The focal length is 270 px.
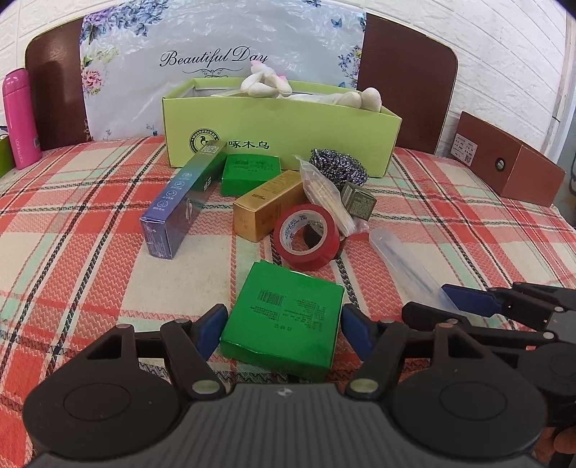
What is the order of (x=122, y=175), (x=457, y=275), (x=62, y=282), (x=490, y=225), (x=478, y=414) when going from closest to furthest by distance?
(x=478, y=414) → (x=62, y=282) → (x=457, y=275) → (x=122, y=175) → (x=490, y=225)

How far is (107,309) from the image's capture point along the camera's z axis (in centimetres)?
15.1

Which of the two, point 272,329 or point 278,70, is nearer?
point 272,329

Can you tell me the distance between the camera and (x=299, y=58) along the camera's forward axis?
0.350 metres

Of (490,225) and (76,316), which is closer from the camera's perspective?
(76,316)

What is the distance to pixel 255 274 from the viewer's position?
0.158 metres

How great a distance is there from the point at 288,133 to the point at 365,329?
237 mm

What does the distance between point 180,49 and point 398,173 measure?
38.7cm

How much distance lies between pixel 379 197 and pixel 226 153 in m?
0.186

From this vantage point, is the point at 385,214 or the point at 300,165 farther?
the point at 385,214

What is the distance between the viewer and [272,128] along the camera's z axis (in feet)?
0.903

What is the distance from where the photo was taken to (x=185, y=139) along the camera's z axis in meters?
0.273

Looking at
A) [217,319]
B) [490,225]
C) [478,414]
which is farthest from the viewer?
[490,225]

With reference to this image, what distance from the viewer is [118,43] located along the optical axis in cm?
27.7

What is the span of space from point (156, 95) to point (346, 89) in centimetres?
31.7

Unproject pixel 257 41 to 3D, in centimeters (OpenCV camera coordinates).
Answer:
(-4.1, -31.2, 32.5)

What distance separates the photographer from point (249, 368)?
0.437 ft

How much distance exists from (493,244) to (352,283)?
22.8cm

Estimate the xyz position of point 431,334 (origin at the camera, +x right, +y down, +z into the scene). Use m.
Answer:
(0.056, 0.035, 0.087)

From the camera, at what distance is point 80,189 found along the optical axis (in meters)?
0.247

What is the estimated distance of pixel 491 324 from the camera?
0.570ft

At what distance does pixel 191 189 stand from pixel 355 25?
38.0 centimetres

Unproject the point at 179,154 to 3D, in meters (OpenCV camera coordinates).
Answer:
(-0.122, -0.105, 0.285)
